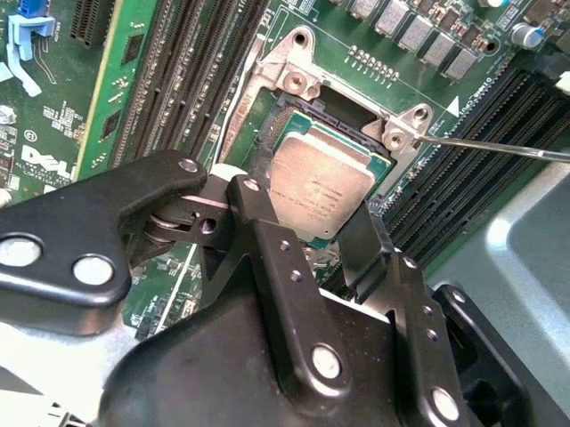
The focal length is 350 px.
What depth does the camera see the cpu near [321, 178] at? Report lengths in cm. 14.1 cm
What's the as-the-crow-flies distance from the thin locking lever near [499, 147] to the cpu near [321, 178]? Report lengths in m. 0.062 m
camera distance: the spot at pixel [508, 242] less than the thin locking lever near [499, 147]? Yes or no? no
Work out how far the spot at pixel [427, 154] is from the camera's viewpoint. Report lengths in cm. 15.0 cm
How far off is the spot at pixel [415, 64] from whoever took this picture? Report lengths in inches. 5.1 in
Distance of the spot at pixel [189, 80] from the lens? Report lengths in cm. 13.3 cm
